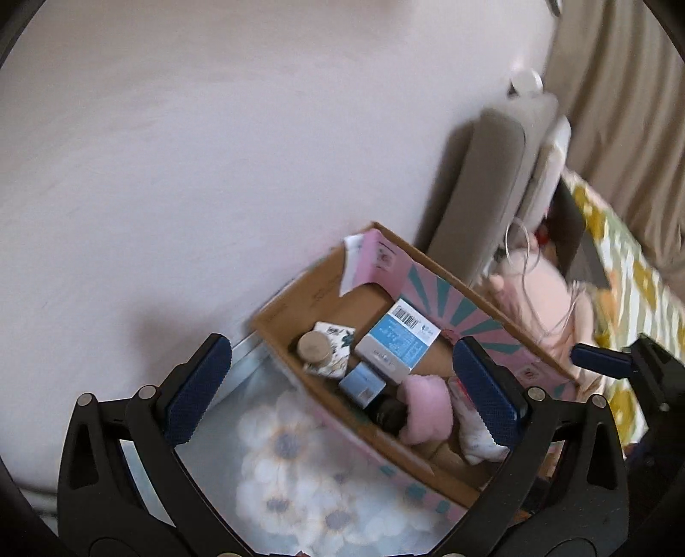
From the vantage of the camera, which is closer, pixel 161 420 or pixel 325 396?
pixel 161 420

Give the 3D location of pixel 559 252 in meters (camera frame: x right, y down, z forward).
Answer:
(0.665, -0.082, 0.585)

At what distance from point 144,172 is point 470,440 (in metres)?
0.350

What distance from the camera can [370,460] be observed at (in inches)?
9.63

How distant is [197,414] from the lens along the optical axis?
8.0 cm

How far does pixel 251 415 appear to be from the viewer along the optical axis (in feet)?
0.879

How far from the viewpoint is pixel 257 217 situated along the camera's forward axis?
7.33 inches

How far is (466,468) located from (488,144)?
1.449ft

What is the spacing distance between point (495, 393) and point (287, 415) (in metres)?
0.256

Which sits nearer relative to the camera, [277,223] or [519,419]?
[519,419]

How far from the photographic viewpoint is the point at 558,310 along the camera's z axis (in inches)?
19.60

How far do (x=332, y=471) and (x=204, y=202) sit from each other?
28.8 cm

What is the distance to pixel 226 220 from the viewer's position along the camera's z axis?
0.161m

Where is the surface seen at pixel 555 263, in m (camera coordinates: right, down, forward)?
(0.654, -0.048, 0.593)

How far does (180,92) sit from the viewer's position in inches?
3.21

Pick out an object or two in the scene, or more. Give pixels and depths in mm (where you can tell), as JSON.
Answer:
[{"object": "floral tissue pack", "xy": [335, 341]}, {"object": "floral cloth", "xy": [291, 471], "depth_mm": 235}]

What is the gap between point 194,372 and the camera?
0.082m

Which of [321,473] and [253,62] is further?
[321,473]
